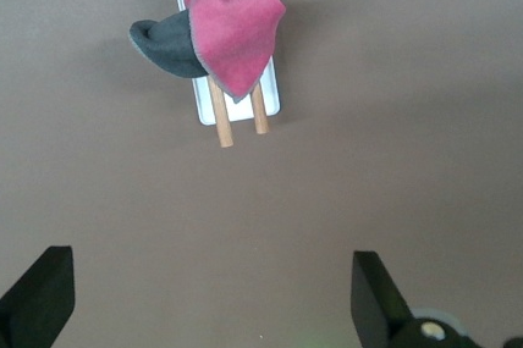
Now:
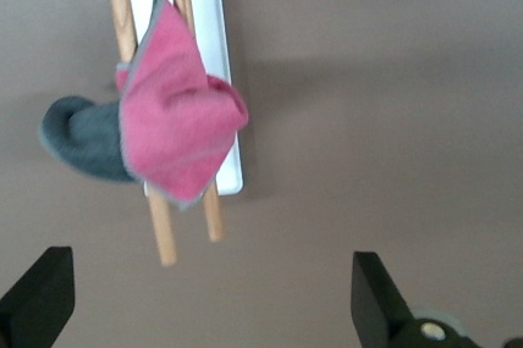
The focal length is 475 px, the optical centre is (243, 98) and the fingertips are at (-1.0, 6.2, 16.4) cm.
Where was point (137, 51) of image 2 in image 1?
out of view
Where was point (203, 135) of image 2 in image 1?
[253, 20]
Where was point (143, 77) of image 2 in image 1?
out of view
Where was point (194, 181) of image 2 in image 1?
[245, 78]
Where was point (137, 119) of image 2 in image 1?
[204, 14]
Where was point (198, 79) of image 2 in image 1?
out of view
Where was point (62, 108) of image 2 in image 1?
[141, 25]
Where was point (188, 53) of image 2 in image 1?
out of view
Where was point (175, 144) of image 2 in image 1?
[233, 29]
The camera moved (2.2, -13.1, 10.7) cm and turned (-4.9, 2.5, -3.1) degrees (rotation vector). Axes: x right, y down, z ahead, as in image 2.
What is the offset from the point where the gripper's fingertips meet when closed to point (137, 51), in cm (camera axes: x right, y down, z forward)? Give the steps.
Match in image 1: out of view, so can't triangulate
Estimated depth: about 34.8 cm
Right of the camera = (x - centre x) * depth / focal length = (137 - 243) * 34.8 / 475 = -7.8 cm
Down from the camera = (y - centre y) * depth / focal length = (51 - 98) * 34.8 / 475 = -3.4 cm
Offset = (right, down, depth) - fingertips = (-7.8, -3.4, 34.8) - (-1.0, 6.2, 16.4) = (-6.8, -9.6, 18.4) cm
Is that point where the fingertips would close? no
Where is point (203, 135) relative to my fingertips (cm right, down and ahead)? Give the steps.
Match in image 1: (253, 20)
Lens distortion: small
Without the rotation = (253, 20) rotated by (4.9, -2.5, 3.1) degrees = (238, -22)
Parallax in y = -22 - 135 = -157 px
Pixels from centre = -22 - 98 = -120 px
Depth = (focal length * move down - pixels from centre * move ahead) / parallax = (475 * (-13.1) - (-120) * 10.7) / (-157) = (-6222.5 - (-1284)) / (-157) = -4938.5 / (-157) = 31.5 cm
Right of the camera = (x - centre x) * depth / focal length = (203 - 243) * 31.5 / 475 = -2.7 cm
Down from the camera = (y - centre y) * depth / focal length = (135 - 98) * 31.5 / 475 = 2.5 cm
Offset = (right, down, depth) - fingertips = (-2.7, 2.5, 31.5) - (-1.0, 6.2, 16.4) = (-1.7, -3.7, 15.1) cm
Is that point where the fingertips would close? no
